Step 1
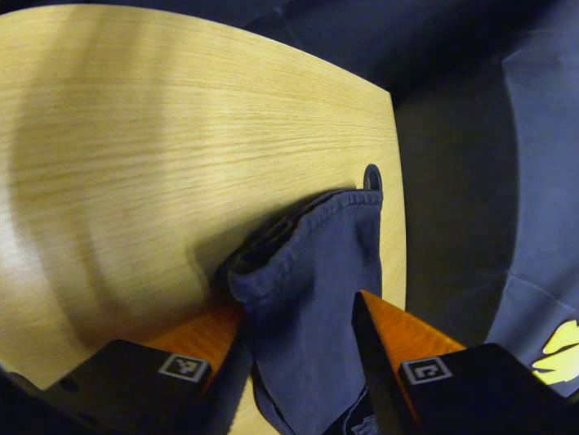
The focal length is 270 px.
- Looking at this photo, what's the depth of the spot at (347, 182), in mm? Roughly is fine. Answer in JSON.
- {"result_mm": 251}
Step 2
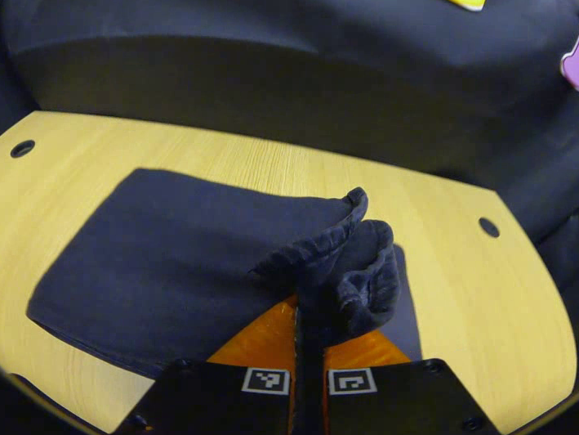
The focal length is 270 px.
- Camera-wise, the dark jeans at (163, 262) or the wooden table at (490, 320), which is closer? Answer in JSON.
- {"result": "dark jeans"}
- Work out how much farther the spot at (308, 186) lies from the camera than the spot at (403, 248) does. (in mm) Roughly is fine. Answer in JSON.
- {"result_mm": 50}
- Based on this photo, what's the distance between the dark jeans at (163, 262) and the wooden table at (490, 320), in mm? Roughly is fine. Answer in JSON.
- {"result_mm": 353}
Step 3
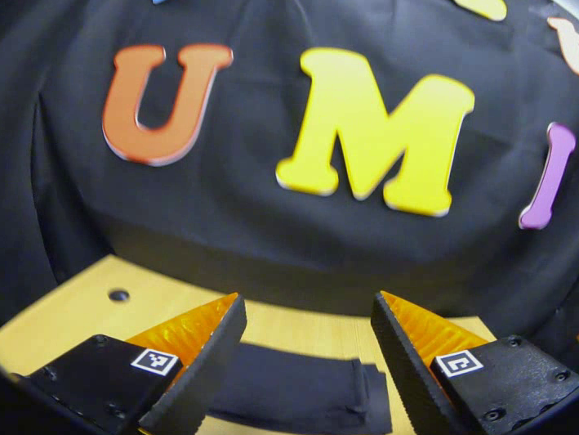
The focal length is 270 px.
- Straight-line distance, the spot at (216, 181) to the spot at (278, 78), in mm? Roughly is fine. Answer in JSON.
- {"result_mm": 240}
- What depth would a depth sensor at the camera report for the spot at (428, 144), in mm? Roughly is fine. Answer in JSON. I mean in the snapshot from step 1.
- {"result_mm": 346}
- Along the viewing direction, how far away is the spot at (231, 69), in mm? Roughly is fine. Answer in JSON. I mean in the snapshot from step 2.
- {"result_mm": 281}
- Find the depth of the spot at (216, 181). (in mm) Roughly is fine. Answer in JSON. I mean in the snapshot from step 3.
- {"result_mm": 466}
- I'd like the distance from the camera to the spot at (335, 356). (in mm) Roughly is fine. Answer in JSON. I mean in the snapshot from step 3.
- {"result_mm": 466}
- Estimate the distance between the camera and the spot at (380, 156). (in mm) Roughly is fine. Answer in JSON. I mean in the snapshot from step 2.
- {"result_mm": 414}
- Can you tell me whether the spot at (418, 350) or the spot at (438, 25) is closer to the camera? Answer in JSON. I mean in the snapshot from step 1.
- {"result": "spot at (418, 350)"}
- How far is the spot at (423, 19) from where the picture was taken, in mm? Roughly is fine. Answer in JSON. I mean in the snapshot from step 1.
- {"result_mm": 258}
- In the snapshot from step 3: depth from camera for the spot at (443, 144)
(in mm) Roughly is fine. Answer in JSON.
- {"result_mm": 388}
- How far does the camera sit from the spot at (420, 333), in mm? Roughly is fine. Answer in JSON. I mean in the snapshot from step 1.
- {"result_mm": 89}
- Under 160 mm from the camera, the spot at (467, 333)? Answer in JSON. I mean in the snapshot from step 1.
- {"result": false}
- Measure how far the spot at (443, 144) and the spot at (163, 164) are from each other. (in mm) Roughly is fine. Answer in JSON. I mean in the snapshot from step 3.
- {"result_mm": 534}
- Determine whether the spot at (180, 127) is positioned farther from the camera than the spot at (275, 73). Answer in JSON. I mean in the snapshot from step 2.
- {"result": true}
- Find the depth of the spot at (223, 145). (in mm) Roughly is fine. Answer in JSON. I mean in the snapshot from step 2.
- {"result_mm": 370}
